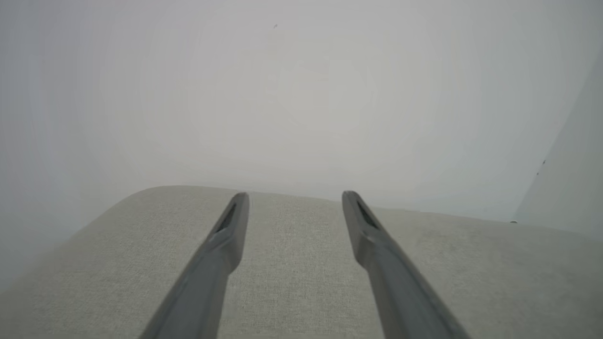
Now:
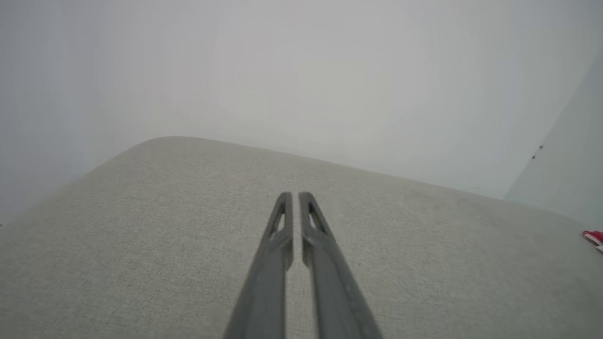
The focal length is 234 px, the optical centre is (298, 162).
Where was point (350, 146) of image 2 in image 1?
[348, 175]
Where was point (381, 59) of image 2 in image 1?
[371, 86]
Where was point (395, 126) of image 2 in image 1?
[393, 151]
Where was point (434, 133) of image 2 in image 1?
[433, 154]
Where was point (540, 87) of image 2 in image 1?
[536, 98]
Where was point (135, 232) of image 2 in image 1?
[108, 328]
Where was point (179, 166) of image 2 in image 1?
[162, 227]
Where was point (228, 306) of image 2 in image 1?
out of view
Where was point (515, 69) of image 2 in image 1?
[509, 83]
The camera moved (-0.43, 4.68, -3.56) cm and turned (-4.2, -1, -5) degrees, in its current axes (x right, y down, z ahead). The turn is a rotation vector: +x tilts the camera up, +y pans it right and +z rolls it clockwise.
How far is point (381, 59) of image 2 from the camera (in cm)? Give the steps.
Same point in image 1: (371, 86)
Lens distortion: small
Corrected for the turn = (371, 86) rotated by (4.2, 1, 5) degrees = (385, 73)
Shift in y = 73 - 59 = 14 px
Pixels from centre = 73 - 162 = -89 px
Depth = (focal length × move down - pixels from centre × move ahead) / shift = (234 × 4.68 - (-89) × (-3.56)) / 14 = (1095.12 - 316.84) / 14 = 778.28 / 14 = 55.6 cm
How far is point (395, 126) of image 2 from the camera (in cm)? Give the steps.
Same point in image 1: (393, 151)
Lens distortion: small
Corrected for the turn = (393, 151) rotated by (4.2, 1, 5) degrees = (400, 142)
Shift in y = 142 - 126 = 16 px
Pixels from centre = 142 - 162 = -20 px
Depth = (focal length × move down - pixels from centre × move ahead) / shift = (234 × 4.68 - (-20) × (-3.56)) / 16 = (1095.12 - 71.2) / 16 = 1023.92 / 16 = 64.0 cm
